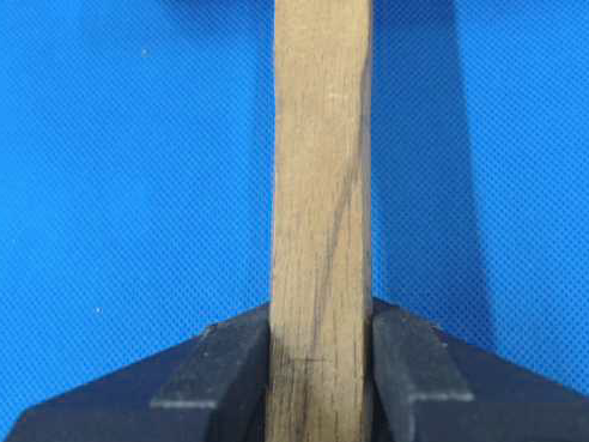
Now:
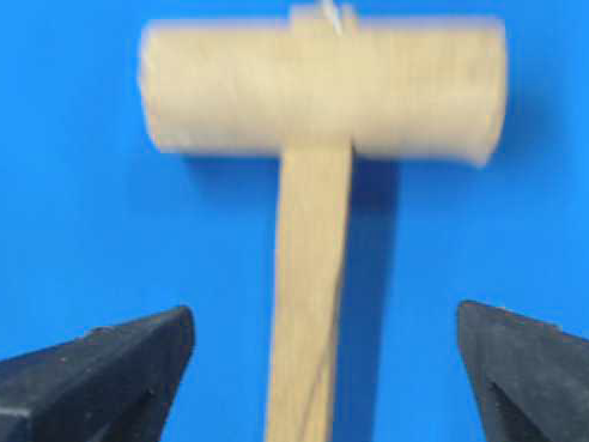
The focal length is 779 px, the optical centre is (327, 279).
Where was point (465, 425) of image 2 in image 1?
[552, 309]
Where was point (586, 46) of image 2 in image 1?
out of view
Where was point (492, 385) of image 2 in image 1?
on the gripper
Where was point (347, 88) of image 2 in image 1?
out of view
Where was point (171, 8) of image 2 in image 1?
out of view
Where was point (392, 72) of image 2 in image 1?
out of view
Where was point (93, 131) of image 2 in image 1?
out of view
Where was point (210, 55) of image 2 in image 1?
out of view
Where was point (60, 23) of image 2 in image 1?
out of view
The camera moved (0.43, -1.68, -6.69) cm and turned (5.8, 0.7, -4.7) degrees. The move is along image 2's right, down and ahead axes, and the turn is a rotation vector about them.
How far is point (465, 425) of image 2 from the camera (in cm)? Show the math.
Match in image 1: (552, 309)
Lens distortion: small
Corrected for the turn = (552, 309) rotated by (-5.8, -0.7, 4.7) degrees = (537, 406)
Parallax in x = 537 − 465 = 72 px
Pixels from centre = 537 − 327 = 210 px
Depth = (focal length × move right − pixels from centre × move ahead) ÷ parallax = (779 × 0.43 − 210 × (-6.69)) ÷ 72 = (334.97 − (-1404.9)) ÷ 72 = 1739.87 ÷ 72 = 24.2 cm
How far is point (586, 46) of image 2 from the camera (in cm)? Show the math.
Match in image 1: out of view, so can't triangulate
Depth ≈ 28.4 cm
